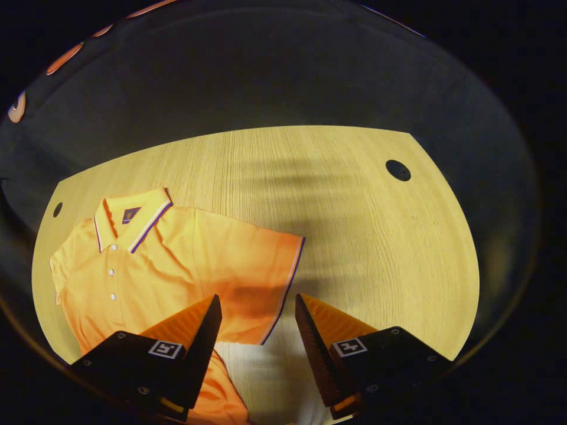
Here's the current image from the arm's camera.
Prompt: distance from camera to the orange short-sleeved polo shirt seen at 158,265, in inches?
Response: 7.4

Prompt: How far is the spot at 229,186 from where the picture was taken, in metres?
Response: 0.267

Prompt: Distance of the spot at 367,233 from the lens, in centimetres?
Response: 23.5

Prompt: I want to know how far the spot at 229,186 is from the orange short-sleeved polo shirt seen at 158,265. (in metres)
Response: 0.160

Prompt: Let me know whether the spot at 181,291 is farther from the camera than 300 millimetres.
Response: no

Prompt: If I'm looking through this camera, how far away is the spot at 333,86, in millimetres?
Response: 244

